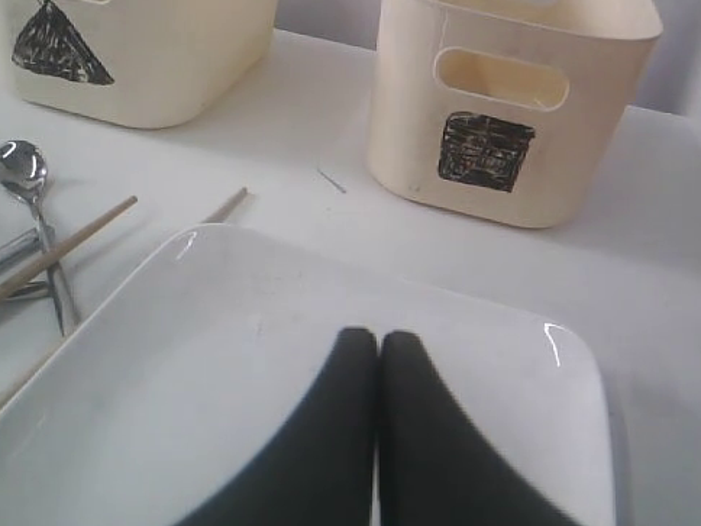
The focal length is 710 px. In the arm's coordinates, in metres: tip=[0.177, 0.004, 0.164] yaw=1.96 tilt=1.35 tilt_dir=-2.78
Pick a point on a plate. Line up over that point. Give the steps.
Plate: at (209, 364)
Going straight down, the gripper lands: below the image
Gap right in the image ≈ -0.059 m
Gap up in the image ≈ 0.155 m
Image right, in the arm's axes = (cos(yaw), sin(yaw)) = (cos(1.96), sin(1.96)) = (-0.379, 0.925)
Image up, in the arm's axes = (-sin(yaw), cos(yaw)) = (-0.925, -0.379)
Move = gap right · image right + gap up · image up = -0.059 · (-0.379, 0.925) + 0.155 · (-0.925, -0.379) = (-0.121, -0.113) m
Goal = tip + move = (0.177, 0.004) + (-0.121, -0.113) = (0.056, -0.109) m
Length of the move = √((-0.121)² + (-0.113)²) = 0.166 m
Lined up to begin with (within 0.02 m)? 0.166 ≥ 0.02, so no
